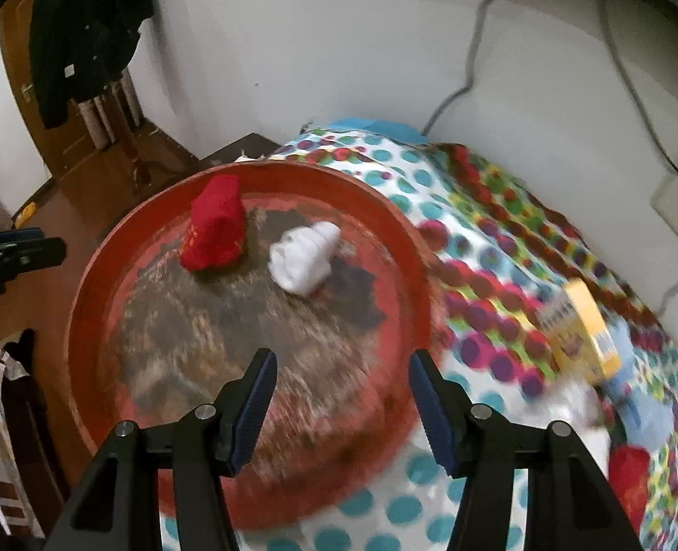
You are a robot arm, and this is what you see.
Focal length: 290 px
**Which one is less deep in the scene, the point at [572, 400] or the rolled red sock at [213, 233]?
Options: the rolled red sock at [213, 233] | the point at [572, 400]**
the point at [572, 400]

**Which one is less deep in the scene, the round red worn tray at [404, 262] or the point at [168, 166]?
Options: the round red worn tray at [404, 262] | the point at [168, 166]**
the round red worn tray at [404, 262]

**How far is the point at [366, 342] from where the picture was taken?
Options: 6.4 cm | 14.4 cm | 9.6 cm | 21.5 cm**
21.5 cm

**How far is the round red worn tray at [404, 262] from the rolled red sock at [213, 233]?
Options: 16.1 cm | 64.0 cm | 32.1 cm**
16.1 cm

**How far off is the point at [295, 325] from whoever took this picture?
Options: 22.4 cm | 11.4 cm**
22.4 cm

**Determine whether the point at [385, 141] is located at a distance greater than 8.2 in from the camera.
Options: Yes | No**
Yes

